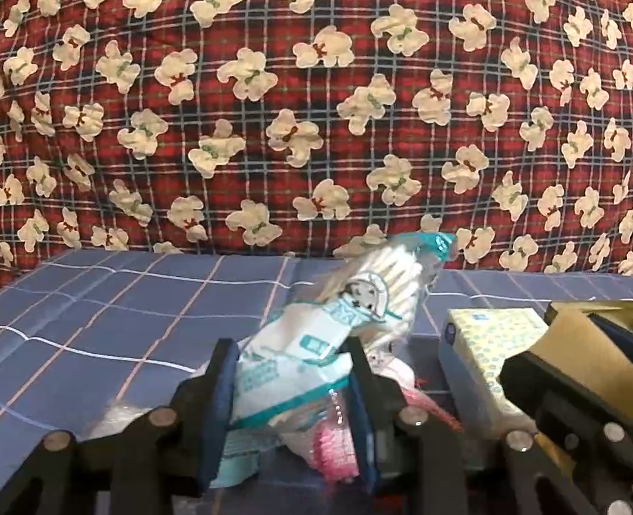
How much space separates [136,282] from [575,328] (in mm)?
439

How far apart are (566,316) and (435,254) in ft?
0.195

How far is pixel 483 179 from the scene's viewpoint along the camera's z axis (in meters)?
0.479

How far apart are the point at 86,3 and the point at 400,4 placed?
1.470ft

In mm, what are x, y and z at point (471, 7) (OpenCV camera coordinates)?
(223, -342, 374)

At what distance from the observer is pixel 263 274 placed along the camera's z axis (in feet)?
1.488

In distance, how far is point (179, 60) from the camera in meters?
0.396

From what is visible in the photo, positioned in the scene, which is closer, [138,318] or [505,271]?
[138,318]

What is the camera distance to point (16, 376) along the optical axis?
0.685ft

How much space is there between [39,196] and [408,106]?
613 millimetres

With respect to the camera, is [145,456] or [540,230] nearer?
[145,456]

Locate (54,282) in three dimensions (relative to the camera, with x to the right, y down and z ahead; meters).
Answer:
(-0.341, 0.033, 0.378)

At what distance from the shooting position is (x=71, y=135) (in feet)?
1.374

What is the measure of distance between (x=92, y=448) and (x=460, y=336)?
0.246m

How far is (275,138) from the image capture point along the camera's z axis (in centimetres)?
44.2

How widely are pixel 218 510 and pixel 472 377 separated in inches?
6.97

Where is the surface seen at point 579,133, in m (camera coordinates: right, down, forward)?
(0.450, -0.207, 0.460)

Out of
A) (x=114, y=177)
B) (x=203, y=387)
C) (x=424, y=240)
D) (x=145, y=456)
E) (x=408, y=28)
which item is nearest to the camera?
(x=145, y=456)

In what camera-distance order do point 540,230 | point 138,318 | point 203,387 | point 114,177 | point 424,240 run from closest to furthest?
point 203,387 < point 424,240 < point 138,318 < point 114,177 < point 540,230

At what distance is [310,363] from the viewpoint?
0.315ft

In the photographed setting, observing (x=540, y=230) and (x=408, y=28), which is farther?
(x=540, y=230)

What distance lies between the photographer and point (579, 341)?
0.092 m

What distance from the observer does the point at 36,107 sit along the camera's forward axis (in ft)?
1.291
